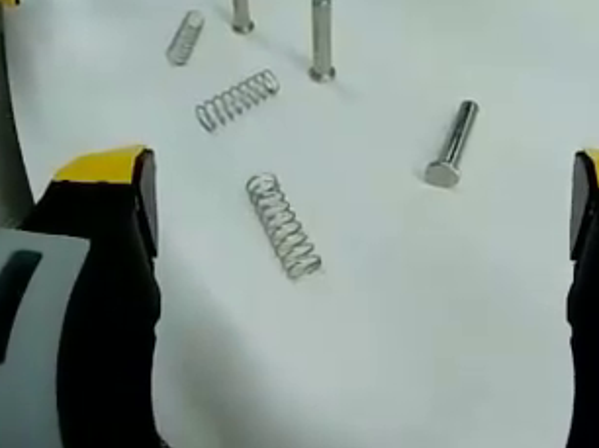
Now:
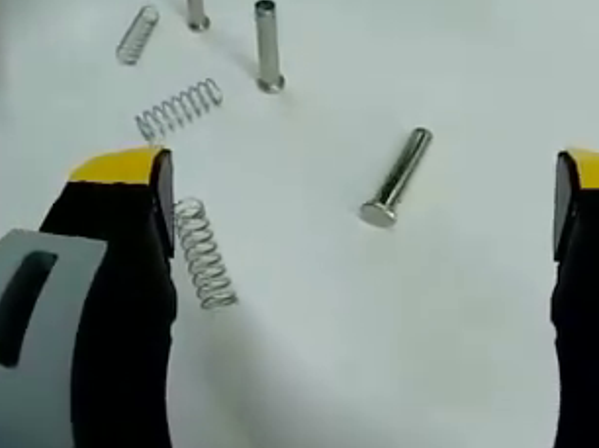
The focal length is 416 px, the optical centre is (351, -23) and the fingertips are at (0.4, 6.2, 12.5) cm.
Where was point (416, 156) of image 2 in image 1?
[467, 124]
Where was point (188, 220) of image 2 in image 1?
[264, 193]
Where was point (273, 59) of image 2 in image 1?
[326, 50]
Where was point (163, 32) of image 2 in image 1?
[209, 35]
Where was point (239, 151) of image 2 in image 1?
[302, 132]
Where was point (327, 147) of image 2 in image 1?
[384, 124]
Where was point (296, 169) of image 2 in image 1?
[358, 143]
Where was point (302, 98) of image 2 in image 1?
[352, 86]
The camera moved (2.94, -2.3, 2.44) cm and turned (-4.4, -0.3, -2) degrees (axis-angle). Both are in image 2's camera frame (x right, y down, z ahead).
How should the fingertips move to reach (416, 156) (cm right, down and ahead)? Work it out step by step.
Match in image 1: (467, 124)
Lens distortion: large, but it has little effect on this depth
With the camera's turn undone = (467, 124) rotated by (4.4, 0.3, 2) degrees = (462, 93)
Parallax in y = 93 − 156 = -63 px
Pixels from centre = 93 − (-23) = 116 px
Depth = (focal length × move down − pixels from centre × move ahead) ÷ parallax = (416 × (-2.3) − 116 × 2.44) ÷ (-63) = (-956.8 − 283.04) ÷ (-63) = -1239.84 ÷ (-63) = 19.7 cm
Right of the camera ≈ 3.3 cm
Down from the camera ≈ 9.2 cm
From the fingertips = (right, down, depth) − fingertips = (3.3, 9.2, 19.7) − (0.4, 6.2, 12.5) = (2.9, 3.0, 7.2) cm
If I closed now, would that point be between the fingertips? no
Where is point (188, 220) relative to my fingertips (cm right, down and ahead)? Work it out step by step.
Match in image 1: (264, 193)
Lens distortion: too large to triangulate
Estimated depth ≈ 15.7 cm
Right of the camera ≈ -7.5 cm
Down from the camera ≈ 11.2 cm
From the fingertips = (right, down, depth) − fingertips = (-7.5, 11.2, 15.7) − (0.4, 6.2, 12.5) = (-7.9, 5.0, 3.2) cm
If I closed now, would that point be between the fingertips? no
